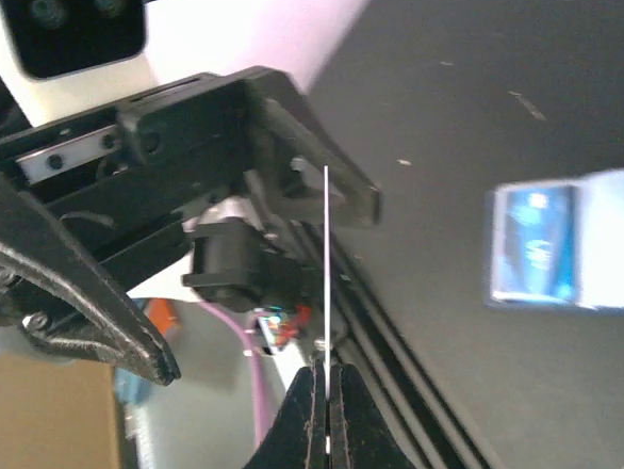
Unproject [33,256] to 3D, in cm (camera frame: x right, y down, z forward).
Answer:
(-7.6, 0.6, 11.3)

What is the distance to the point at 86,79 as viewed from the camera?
0.510ft

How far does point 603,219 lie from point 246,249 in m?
0.299

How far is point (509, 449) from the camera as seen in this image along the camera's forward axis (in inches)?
11.95

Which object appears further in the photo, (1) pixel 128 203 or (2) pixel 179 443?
(2) pixel 179 443

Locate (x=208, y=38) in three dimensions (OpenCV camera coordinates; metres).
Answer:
(-0.147, -0.278, 0.594)

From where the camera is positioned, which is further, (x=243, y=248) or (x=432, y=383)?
(x=243, y=248)

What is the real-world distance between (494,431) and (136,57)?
338 millimetres

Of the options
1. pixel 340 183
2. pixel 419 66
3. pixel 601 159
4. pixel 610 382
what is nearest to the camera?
pixel 340 183

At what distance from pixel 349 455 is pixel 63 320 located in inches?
4.98

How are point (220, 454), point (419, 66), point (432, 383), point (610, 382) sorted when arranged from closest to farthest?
point (610, 382) < point (432, 383) < point (419, 66) < point (220, 454)

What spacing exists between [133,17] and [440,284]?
323 mm

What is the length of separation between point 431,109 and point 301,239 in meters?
0.213

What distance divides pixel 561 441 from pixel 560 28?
0.336 m

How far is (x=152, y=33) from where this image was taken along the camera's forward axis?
1.849 feet

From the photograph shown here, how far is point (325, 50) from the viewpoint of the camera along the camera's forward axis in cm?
67.1

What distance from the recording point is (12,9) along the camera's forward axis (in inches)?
4.75

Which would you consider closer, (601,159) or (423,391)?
(601,159)

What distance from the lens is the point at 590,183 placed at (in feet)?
0.993

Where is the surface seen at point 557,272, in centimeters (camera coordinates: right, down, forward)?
(18.0, 2.8, 30.2)

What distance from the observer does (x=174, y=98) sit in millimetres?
162

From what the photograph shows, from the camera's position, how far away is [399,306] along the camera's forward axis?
409 mm

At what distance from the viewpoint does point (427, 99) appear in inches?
17.80
